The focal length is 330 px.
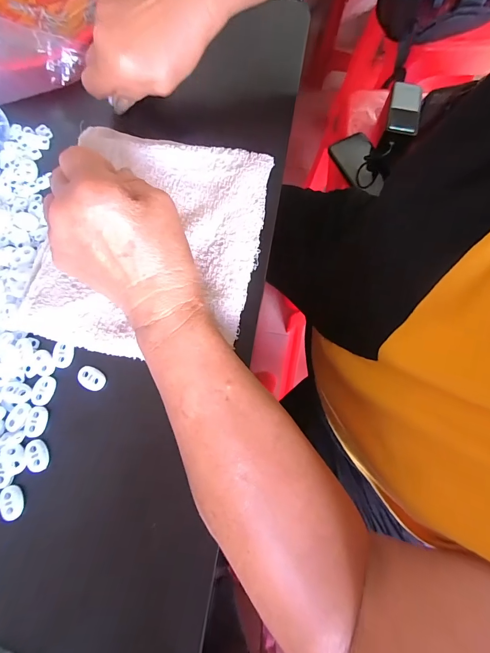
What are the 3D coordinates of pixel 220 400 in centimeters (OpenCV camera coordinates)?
(-1.6, 4.4, 20.1)

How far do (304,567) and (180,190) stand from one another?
0.284 meters

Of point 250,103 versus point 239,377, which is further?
point 250,103

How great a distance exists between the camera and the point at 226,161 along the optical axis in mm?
280

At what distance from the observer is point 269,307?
42.10 inches

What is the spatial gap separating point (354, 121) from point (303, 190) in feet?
0.858

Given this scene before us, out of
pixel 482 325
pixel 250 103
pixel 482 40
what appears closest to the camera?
pixel 482 325

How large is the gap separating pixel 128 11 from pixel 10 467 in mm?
363

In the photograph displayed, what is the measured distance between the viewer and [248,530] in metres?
0.193

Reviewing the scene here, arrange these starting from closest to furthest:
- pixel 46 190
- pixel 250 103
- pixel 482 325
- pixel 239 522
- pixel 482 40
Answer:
pixel 482 325
pixel 239 522
pixel 46 190
pixel 250 103
pixel 482 40

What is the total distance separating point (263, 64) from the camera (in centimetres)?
36.9

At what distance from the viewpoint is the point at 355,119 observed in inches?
26.03

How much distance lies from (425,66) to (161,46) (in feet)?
2.438

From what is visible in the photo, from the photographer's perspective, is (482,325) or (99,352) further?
(99,352)

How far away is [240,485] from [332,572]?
0.066 m

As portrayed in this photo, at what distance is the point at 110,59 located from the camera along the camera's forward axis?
25.6 cm

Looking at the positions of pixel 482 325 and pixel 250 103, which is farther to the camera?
pixel 250 103

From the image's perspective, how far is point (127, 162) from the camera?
0.948 ft

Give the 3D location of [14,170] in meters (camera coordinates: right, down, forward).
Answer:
(-0.224, -0.152, 0.307)

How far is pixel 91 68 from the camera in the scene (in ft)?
0.905

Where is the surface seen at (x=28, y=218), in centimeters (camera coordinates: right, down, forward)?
(-19.9, -9.9, 29.3)

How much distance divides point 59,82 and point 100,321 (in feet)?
0.856

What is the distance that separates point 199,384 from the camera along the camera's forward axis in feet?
0.655
